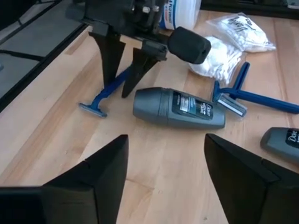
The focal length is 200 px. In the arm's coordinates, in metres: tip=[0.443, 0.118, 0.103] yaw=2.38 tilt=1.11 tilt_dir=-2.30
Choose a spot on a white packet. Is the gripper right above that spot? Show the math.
White packet: at (222, 55)
Where the gripper would land: (170, 210)
Offset right in the picture: about 0.094 m
Offset up in the picture: about 0.214 m
Picture right, in the arm's axes = (cos(yaw), sin(yaw)) = (cos(2.38), sin(2.38)) = (-0.724, 0.690)
Picture up, in the arm's axes = (-sin(yaw), cos(yaw)) = (-0.690, -0.724)
Move = offset right * picture right + offset up * picture up = 0.094 * (-0.724, 0.690) + 0.214 * (-0.690, -0.724) = (-0.216, -0.090) m
Target = tip + move = (0.443, 0.118) + (-0.216, -0.090) = (0.227, 0.028) m
Distance to move = sqrt((-0.216)^2 + (-0.090)^2) = 0.234 m
Lined up (within 0.02 m)? 0.234 >= 0.02, so no
